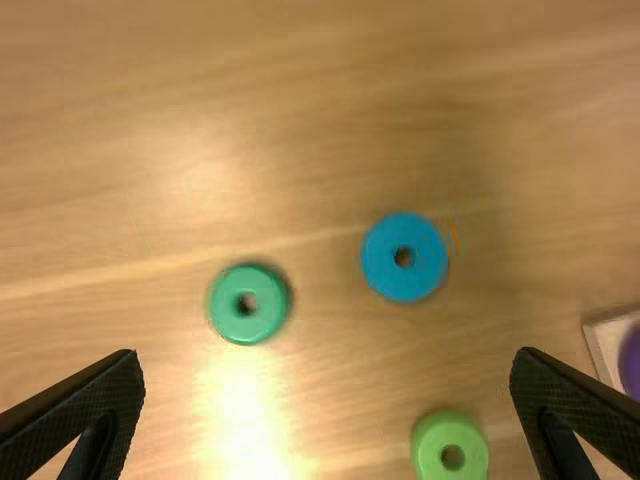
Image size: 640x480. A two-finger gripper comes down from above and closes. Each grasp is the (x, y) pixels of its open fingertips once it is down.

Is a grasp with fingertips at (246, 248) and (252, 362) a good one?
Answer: Yes

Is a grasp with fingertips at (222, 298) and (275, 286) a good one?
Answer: No

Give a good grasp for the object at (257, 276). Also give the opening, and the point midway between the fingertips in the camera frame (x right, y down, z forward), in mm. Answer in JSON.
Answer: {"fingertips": [[231, 255], [271, 352]], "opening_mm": 76, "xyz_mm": [-52, 48, 283]}

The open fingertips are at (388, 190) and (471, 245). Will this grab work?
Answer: No

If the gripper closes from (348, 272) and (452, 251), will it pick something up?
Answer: Yes

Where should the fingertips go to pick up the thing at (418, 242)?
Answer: [[386, 202], [412, 313]]

